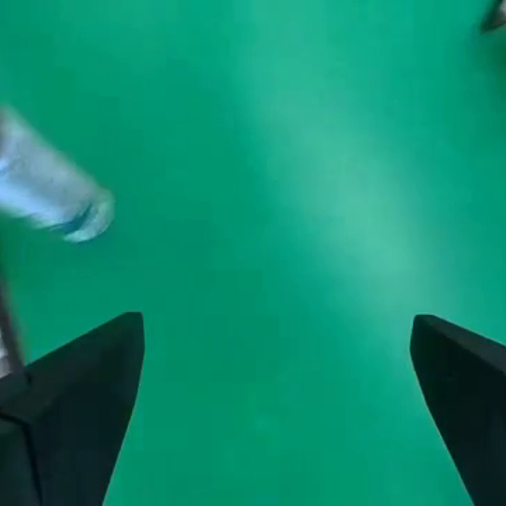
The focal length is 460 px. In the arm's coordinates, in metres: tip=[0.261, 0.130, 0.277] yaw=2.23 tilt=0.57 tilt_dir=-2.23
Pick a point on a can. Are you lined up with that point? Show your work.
Can: at (3, 169)
Spot straight below the gripper: (304, 340)
Offset right in the picture: about -0.178 m
Offset up in the picture: about 0.103 m
Picture right, in the arm's axes = (cos(yaw), sin(yaw)) = (cos(2.23), sin(2.23)) = (-0.612, 0.790)
Picture up, in the arm's axes = (-sin(yaw), cos(yaw)) = (-0.790, -0.612)
Move = offset right * picture right + offset up * picture up = -0.178 * (-0.612, 0.790) + 0.103 * (-0.790, -0.612) = (0.028, -0.204) m
New position = tip + move = (0.261, 0.130) + (0.028, -0.204) = (0.289, -0.074) m
Length of the move = sqrt(0.028^2 + (-0.204)^2) = 0.206 m
Lined up (within 0.02 m)? 0.206 >= 0.02, so no
